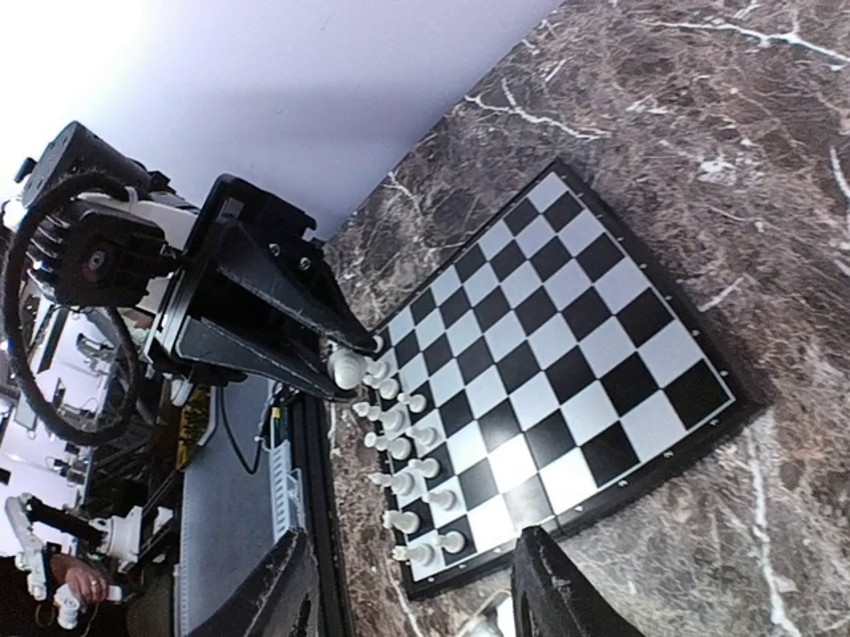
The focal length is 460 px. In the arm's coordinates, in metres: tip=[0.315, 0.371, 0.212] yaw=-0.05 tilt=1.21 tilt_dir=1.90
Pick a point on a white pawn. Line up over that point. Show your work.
White pawn: at (400, 520)
Where the gripper would land: (661, 553)
Offset right in the picture ≈ -0.181 m
Offset up in the picture ≈ 0.049 m
Picture right, in the arm's axes = (cos(yaw), sin(yaw)) = (cos(-0.05), sin(-0.05)) = (0.999, -0.050)
Picture up, in the arm's axes = (-sin(yaw), cos(yaw)) = (0.050, 0.999)
Move = offset right · picture right + offset up · picture up = -0.181 · (0.999, -0.050) + 0.049 · (0.050, 0.999) = (-0.178, 0.058) m
Goal = tip + move = (0.315, 0.371) + (-0.178, 0.058) = (0.137, 0.429) m
Length of the move = √((-0.178)² + 0.058²) = 0.187 m
Lined up before the move (within 0.02 m)? 0.187 ≥ 0.02, so no
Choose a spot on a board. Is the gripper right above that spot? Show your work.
Board: at (574, 381)
Where the gripper would land: (661, 553)
Offset right in the picture ≈ -0.031 m
Offset up in the picture ≈ 0.120 m
Picture right, in the arm's axes = (cos(yaw), sin(yaw)) = (cos(-0.05), sin(-0.05)) = (0.999, -0.050)
Picture up, in the arm's axes = (-sin(yaw), cos(yaw)) = (0.050, 0.999)
Move = offset right · picture right + offset up · picture up = -0.031 · (0.999, -0.050) + 0.120 · (0.050, 0.999) = (-0.025, 0.121) m
Goal = tip + move = (0.315, 0.371) + (-0.025, 0.121) = (0.290, 0.492) m
Length of the move = √((-0.025)² + 0.121²) = 0.124 m
Lined up (within 0.02 m)? 0.124 ≥ 0.02, so no
